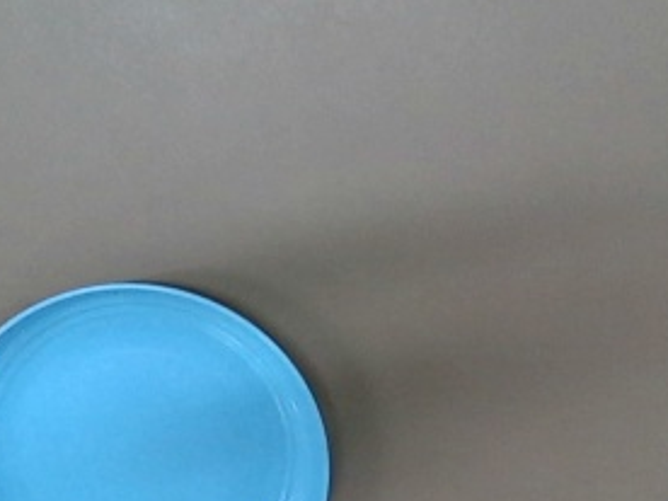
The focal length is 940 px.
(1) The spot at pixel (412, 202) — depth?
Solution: About 481 mm from the camera.
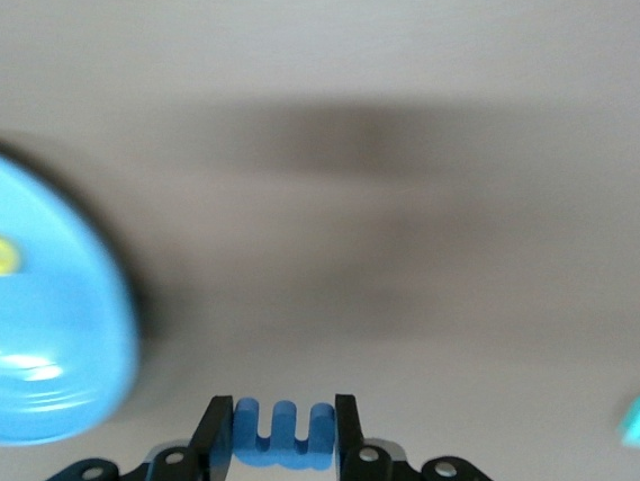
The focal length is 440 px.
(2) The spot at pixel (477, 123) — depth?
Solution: About 199 mm from the camera.
